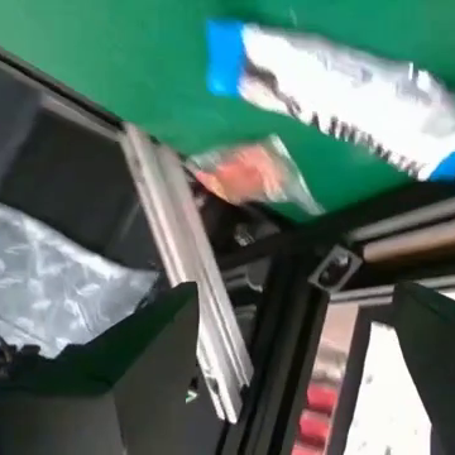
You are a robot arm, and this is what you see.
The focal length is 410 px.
The planar move that aligns the end effector with the silver-blue candy @ (344, 94) is 1.5 cm right and 5.0 cm up.
Aiming the tool tip at the reddish candy @ (250, 177) without moving forward requires 1.8 cm left and 0.6 cm up.
The along-axis distance from the fingertips to the silver-blue candy @ (344, 94) works out to 4.1 cm.
